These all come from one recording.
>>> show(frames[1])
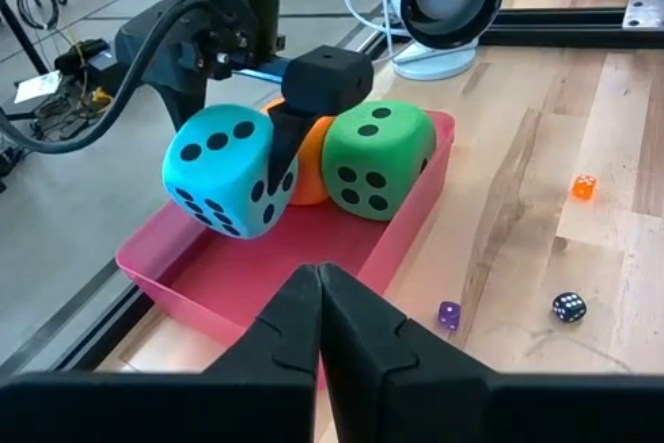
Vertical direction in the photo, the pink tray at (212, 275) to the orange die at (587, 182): up.
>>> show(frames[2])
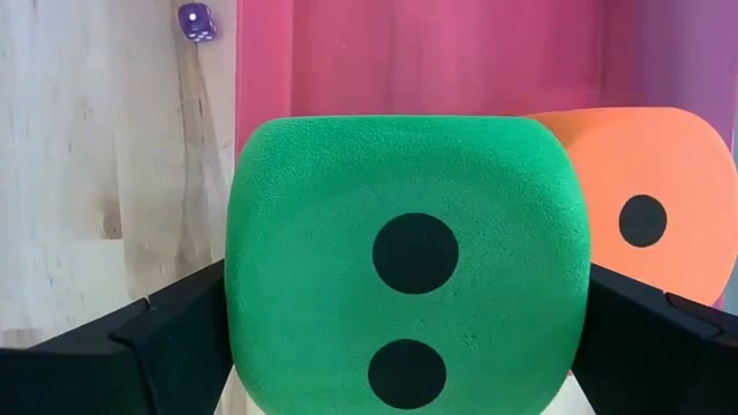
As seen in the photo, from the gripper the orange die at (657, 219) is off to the right.
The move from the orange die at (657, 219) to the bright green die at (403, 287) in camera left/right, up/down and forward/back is 3.6 in to the left, 0.5 in down and 2.0 in back.
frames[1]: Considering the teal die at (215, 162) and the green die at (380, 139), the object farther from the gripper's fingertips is the green die.
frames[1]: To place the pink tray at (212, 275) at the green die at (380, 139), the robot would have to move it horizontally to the right in the image.
